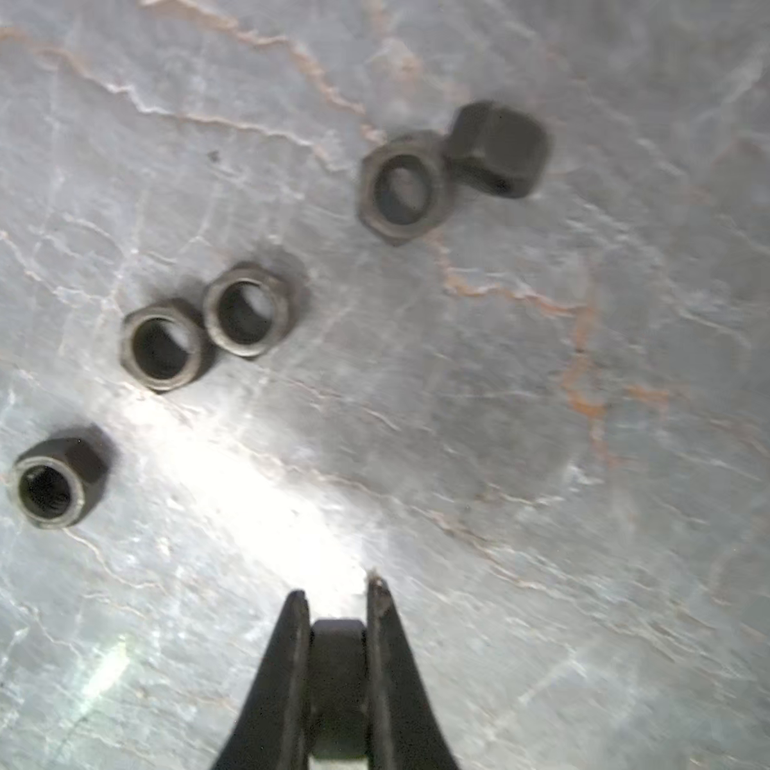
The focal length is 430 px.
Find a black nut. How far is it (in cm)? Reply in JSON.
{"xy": [57, 479], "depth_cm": 12.5}
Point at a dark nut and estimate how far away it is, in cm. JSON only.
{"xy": [245, 330], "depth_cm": 11.7}
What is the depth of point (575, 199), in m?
0.111
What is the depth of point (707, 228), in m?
0.112
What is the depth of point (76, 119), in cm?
10.9
